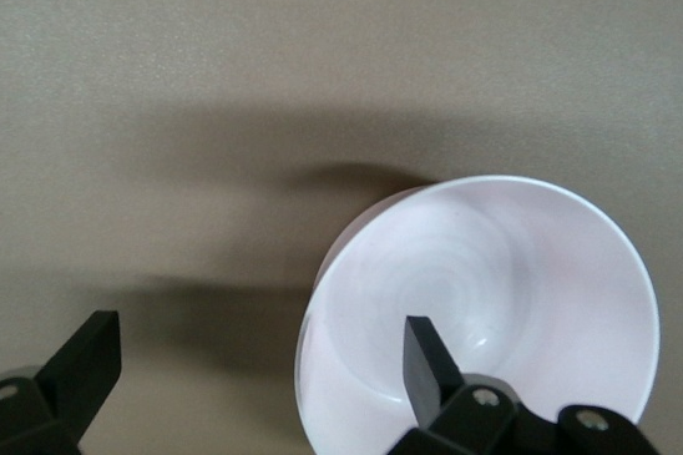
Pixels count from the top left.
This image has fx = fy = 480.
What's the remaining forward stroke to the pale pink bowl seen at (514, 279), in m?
around 0.034 m
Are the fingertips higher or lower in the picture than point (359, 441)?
higher
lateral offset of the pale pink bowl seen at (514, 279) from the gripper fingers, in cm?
right by 10.1 cm
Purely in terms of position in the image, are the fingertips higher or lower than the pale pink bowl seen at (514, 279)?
lower
